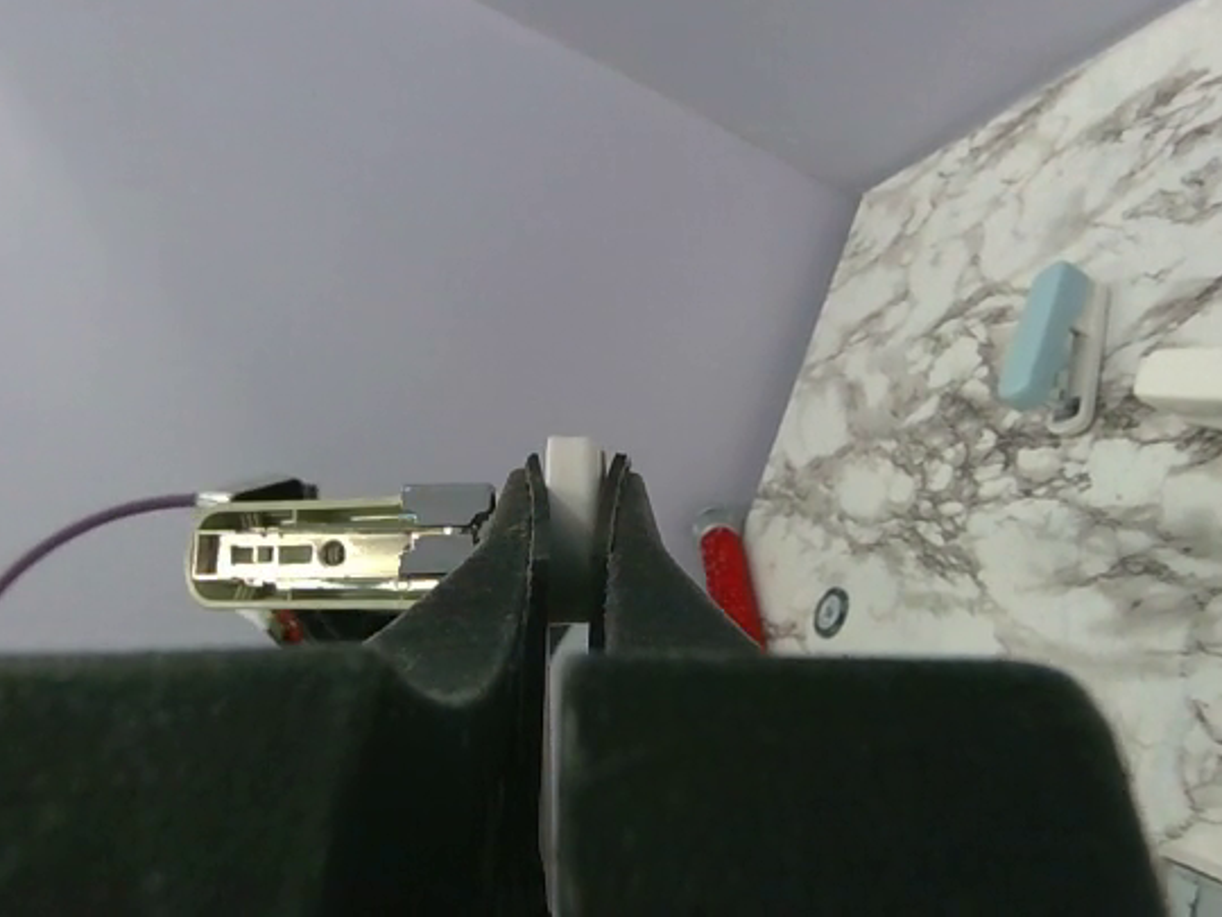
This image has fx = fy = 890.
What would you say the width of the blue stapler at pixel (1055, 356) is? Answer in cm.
Approximately 5.3 centimetres.

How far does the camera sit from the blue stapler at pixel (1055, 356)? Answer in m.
Approximately 0.511 metres.

